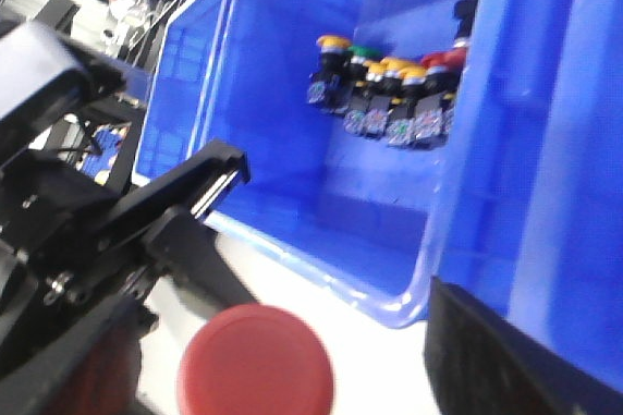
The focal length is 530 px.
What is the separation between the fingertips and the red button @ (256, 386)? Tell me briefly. The straight-line distance between the gripper tips and the red button @ (256, 386) is 14 millimetres.
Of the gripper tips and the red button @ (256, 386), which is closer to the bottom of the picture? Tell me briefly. The red button @ (256, 386) is closer to the bottom edge than the gripper tips.
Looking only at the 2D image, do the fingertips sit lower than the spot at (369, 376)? No.
